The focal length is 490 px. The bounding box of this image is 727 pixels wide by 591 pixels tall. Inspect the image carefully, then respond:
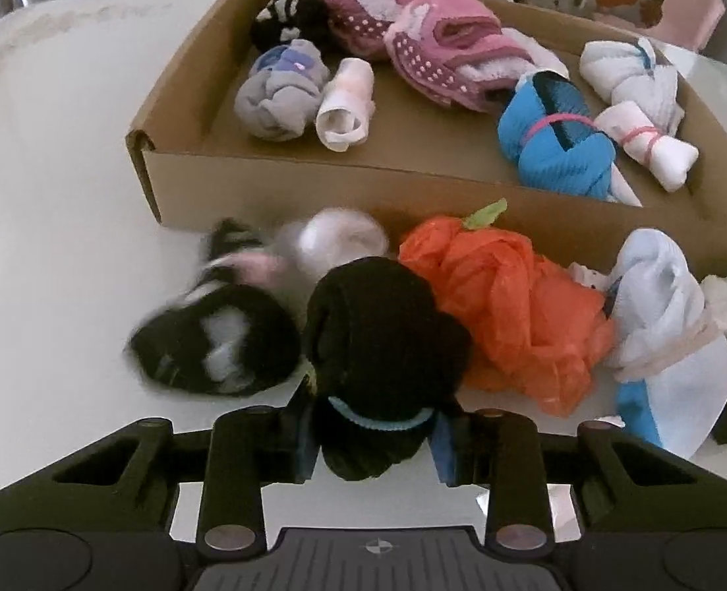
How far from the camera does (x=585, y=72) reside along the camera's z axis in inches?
12.70

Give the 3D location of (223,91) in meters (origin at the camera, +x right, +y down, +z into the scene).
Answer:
(-0.086, -0.123, 0.273)

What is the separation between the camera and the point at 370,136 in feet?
0.87

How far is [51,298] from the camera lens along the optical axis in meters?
0.19

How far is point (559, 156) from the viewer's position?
0.22 metres

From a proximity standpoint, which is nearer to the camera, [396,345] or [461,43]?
[396,345]

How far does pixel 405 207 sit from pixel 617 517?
15.1 cm

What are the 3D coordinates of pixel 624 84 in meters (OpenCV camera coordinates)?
(0.184, -0.148, 0.291)

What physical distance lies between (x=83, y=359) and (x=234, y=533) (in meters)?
0.14

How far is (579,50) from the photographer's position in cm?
34.3

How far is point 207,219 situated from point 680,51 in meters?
0.61

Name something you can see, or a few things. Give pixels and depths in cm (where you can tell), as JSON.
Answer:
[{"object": "blue band", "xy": [379, 425]}, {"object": "orange bag", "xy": [511, 306], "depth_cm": 14.0}, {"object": "cardboard box", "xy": [352, 190], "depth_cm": 18.8}]

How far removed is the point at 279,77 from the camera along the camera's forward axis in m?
0.23

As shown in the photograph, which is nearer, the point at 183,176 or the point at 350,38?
the point at 183,176

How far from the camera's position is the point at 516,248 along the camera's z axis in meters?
0.15

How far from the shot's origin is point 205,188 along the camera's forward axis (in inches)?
7.56

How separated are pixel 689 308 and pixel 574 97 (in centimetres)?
13.3

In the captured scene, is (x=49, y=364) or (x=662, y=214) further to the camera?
(x=662, y=214)
